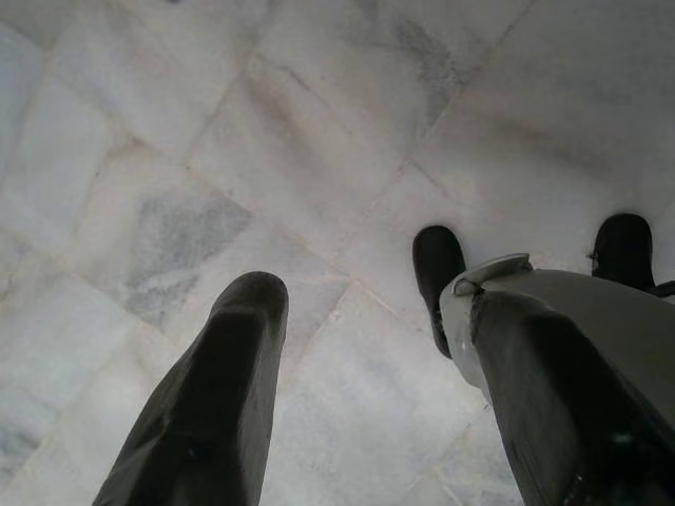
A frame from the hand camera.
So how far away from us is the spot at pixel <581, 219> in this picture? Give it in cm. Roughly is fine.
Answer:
Around 60 centimetres.
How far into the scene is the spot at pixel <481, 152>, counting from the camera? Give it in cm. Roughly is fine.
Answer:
Around 61 centimetres.
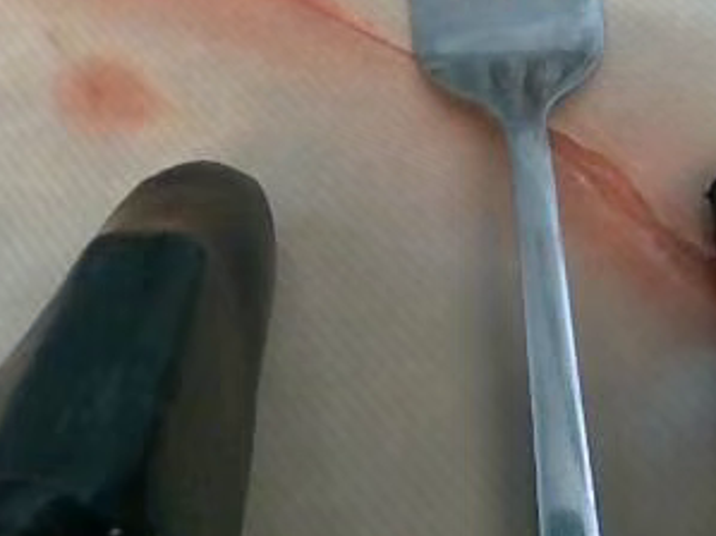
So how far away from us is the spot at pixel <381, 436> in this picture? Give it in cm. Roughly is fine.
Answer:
Around 9 centimetres.
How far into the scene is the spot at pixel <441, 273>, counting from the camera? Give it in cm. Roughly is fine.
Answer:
Around 10 centimetres.
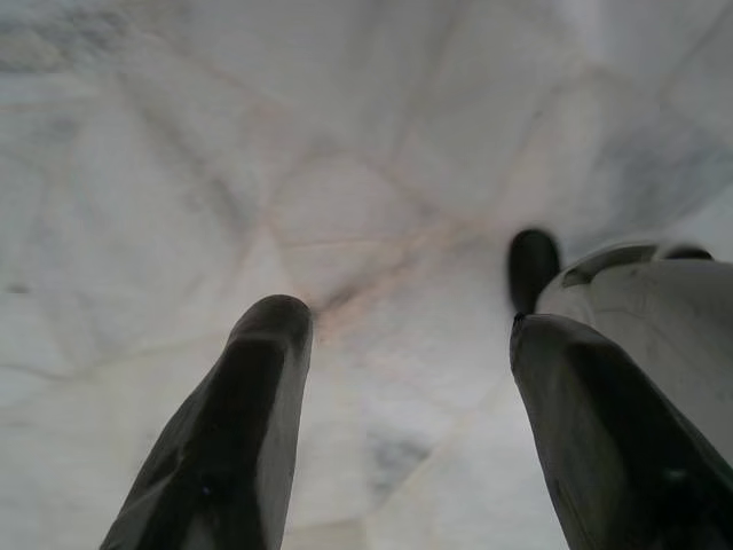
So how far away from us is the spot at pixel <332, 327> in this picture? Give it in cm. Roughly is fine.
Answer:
Around 67 centimetres.
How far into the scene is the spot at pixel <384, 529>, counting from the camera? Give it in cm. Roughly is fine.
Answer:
Around 70 centimetres.
